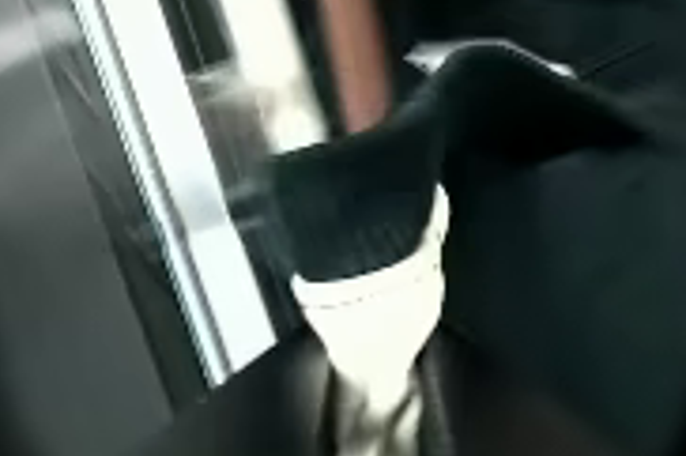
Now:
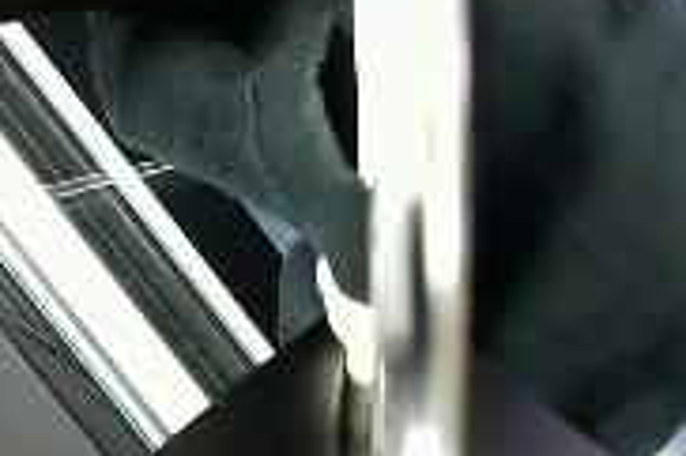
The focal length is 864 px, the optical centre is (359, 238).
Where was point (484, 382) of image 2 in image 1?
on the gripper
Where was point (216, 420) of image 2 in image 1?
on the gripper
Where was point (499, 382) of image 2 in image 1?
on the gripper
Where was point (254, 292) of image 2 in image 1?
hidden
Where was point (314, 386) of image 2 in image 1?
on the gripper
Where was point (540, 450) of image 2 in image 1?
on the gripper
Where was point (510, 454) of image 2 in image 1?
on the gripper
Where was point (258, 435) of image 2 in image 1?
on the gripper
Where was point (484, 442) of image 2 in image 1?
on the gripper
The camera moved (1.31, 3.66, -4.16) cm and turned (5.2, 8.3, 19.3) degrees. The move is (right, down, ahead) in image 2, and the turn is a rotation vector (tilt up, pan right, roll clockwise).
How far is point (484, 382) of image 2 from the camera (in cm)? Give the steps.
Match in image 1: it moves with the camera, so can't triangulate
Estimated depth ≈ 12.3 cm
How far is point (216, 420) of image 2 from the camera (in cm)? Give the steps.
Match in image 1: it moves with the camera, so can't triangulate
Estimated depth ≈ 11.1 cm
